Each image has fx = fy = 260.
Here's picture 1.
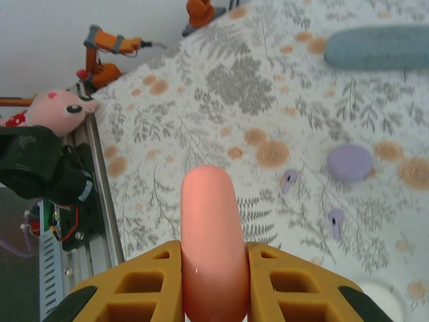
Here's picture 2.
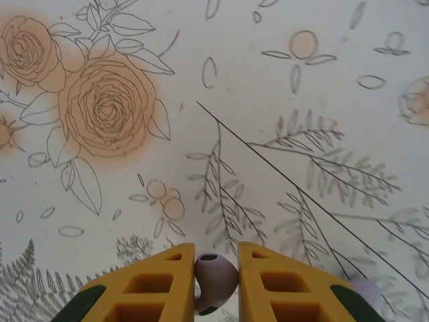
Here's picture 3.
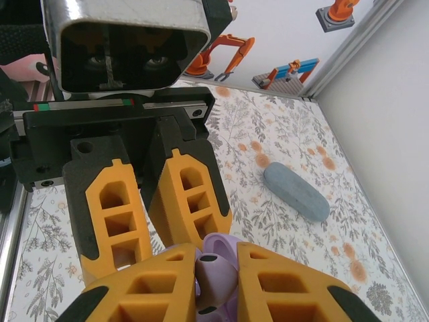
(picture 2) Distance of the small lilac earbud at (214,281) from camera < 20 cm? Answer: yes
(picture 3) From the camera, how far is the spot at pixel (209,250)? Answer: 10.8 cm
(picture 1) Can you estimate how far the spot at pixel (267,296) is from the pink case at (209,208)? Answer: 3.4 cm
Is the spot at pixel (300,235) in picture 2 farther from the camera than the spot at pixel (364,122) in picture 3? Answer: no
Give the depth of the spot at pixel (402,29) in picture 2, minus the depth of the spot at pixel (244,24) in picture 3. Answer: -56.1 cm
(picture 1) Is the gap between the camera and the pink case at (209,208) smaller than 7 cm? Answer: no
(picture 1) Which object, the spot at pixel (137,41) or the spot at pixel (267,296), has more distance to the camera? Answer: the spot at pixel (137,41)
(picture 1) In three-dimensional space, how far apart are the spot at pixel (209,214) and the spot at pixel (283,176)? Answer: 28.4 cm
